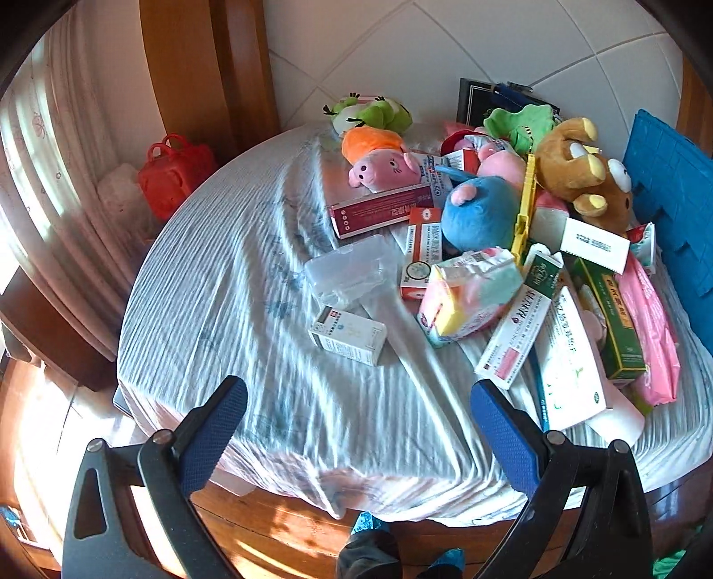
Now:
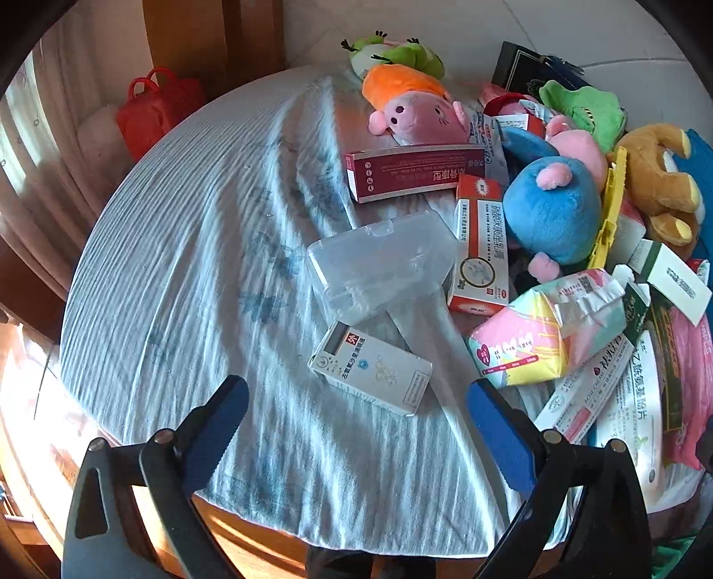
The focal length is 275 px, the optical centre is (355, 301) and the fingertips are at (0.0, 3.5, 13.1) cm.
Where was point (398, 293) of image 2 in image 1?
[367, 292]
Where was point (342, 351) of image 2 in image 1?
[328, 321]
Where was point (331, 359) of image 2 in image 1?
[321, 326]
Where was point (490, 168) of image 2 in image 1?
[438, 198]
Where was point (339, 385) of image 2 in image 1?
[328, 344]
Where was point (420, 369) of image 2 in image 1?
[376, 327]
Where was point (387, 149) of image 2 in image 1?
[356, 199]
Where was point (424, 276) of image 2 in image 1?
[385, 281]
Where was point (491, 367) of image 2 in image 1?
[429, 326]
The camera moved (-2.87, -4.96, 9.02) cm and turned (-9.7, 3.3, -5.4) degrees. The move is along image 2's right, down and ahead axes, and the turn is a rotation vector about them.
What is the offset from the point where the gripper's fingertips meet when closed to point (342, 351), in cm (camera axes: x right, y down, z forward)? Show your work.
Match in image 1: (328, 321)
Lens distortion: small
With the camera's turn undone = (328, 321) rotated by (9.7, -3.3, 5.4) degrees = (312, 271)
Disparity in y = 271 - 351 = -80 px
Pixels from centre = 271 - 301 = -30 px
Depth = (focal length · move down - pixels from centre · move ahead) / disparity = (275 · (-4.96) - (-30) · 9.02) / (-80) = (-1364 - (-270.6)) / (-80) = -1093.4 / (-80) = 13.7 cm
Right of the camera = (x - centre x) · depth / focal length = (342 - 355) · 13.7 / 275 = -0.6 cm
Down from the camera = (y - centre y) · depth / focal length = (351 - 301) · 13.7 / 275 = 2.5 cm
From the fingertips = (right, down, depth) - fingertips = (-0.6, 2.5, 13.7) - (0.0, 3.5, 13.1) = (-0.6, -1.0, 0.6) cm
Between the fingers? maybe
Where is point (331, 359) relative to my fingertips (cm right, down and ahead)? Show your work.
Match in image 1: (321, 326)
Lens distortion: small
With the camera's turn undone = (321, 326) rotated by (9.7, -3.3, 5.4) degrees = (305, 275)
Disparity in y = 275 - 359 = -84 px
Pixels from centre = 275 - 301 = -26 px
Depth = (focal length · move down - pixels from centre · move ahead) / disparity = (275 · (-4.96) - (-26) · 9.02) / (-84) = (-1364 - (-234.52)) / (-84) = -1129.48 / (-84) = 13.4 cm
Right of the camera = (x - centre x) · depth / focal length = (331 - 355) · 13.4 / 275 = -1.2 cm
Down from the camera = (y - centre y) · depth / focal length = (359 - 301) · 13.4 / 275 = 2.8 cm
From the fingertips = (right, down, depth) - fingertips = (-1.2, 2.8, 13.4) - (0.0, 3.5, 13.1) = (-1.2, -0.7, 0.3) cm
Between the fingers? yes
